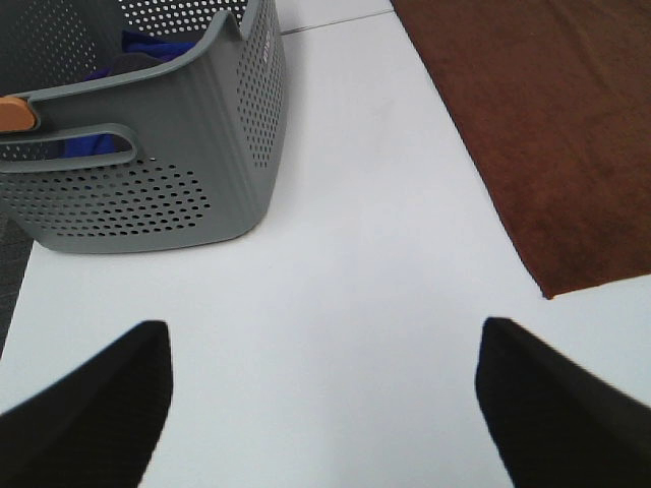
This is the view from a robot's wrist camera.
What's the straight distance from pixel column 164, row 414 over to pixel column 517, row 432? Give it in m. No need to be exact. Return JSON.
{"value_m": 0.08}
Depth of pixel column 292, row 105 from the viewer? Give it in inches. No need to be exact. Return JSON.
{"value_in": 23}
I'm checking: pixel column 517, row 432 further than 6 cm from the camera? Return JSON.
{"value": true}
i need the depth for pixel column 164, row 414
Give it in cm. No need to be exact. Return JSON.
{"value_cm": 12}
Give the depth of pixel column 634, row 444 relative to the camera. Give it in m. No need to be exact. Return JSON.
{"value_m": 0.07}
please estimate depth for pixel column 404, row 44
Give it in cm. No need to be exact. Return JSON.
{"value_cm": 63}
